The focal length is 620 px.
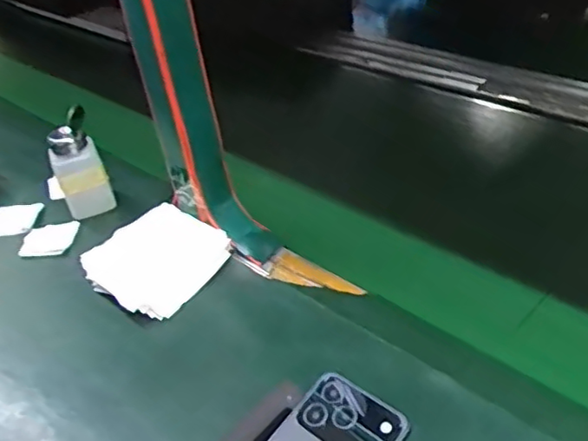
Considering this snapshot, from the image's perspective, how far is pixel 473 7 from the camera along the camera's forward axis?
1258 mm

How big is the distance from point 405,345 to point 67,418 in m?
0.286

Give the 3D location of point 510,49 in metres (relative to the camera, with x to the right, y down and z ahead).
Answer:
(0.429, -0.338, 1.223)

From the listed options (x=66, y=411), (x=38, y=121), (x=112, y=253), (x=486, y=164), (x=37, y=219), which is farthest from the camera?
(x=486, y=164)

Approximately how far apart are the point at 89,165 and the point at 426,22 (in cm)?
98.0

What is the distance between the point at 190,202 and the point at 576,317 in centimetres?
38.0

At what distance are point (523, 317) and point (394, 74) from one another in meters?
0.527

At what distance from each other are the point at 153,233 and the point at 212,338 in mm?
146

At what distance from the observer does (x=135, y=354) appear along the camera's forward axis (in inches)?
21.72

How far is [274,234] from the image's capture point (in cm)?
64.0

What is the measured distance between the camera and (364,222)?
0.634 metres

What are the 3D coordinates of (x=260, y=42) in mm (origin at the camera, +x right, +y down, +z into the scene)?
(-55, -293, 1020)

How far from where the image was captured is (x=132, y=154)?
761mm

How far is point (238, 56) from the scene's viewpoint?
0.952 meters

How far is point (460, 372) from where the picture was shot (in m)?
0.499

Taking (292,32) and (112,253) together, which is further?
(292,32)

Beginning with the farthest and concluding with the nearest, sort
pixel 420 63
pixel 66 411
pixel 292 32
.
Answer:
pixel 292 32, pixel 420 63, pixel 66 411

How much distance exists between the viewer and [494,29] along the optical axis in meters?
1.228

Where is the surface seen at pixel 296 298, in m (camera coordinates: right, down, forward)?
(0.002, 0.071, 0.566)

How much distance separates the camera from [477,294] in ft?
1.846

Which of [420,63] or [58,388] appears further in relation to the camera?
[420,63]

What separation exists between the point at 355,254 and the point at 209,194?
159 millimetres

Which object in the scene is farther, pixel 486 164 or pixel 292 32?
pixel 292 32
